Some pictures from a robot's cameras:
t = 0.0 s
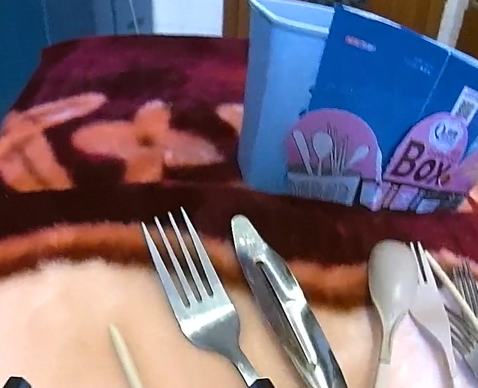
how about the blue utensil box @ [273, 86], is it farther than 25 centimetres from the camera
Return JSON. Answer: {"value": false}
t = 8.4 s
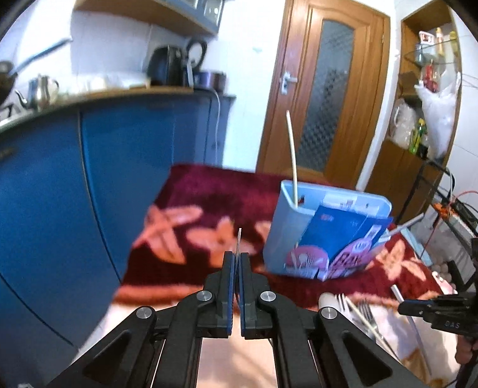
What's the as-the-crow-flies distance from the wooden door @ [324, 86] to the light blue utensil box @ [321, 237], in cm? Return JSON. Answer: {"value_cm": 140.0}
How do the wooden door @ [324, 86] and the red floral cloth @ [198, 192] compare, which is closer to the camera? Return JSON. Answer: {"value": "red floral cloth"}
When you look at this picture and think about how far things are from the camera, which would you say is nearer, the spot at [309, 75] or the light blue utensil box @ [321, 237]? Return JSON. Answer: {"value": "light blue utensil box @ [321, 237]"}
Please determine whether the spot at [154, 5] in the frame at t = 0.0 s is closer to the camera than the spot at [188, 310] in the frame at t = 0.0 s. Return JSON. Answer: {"value": false}
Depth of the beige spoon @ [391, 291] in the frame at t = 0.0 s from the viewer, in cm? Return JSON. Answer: {"value_cm": 16.0}
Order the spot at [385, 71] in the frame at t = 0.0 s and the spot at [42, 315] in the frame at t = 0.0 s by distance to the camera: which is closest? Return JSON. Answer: {"value": "spot at [42, 315] in the frame at t = 0.0 s"}
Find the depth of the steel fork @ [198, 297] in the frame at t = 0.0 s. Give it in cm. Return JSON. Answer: {"value_cm": 15.5}
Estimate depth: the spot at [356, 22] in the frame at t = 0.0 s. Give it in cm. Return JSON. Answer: {"value_cm": 14.9}
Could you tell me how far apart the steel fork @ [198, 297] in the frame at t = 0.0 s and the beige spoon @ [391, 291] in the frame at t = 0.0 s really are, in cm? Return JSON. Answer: {"value_cm": 9.3}
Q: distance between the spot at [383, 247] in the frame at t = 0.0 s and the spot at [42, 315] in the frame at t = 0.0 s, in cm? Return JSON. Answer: {"value_cm": 17.3}
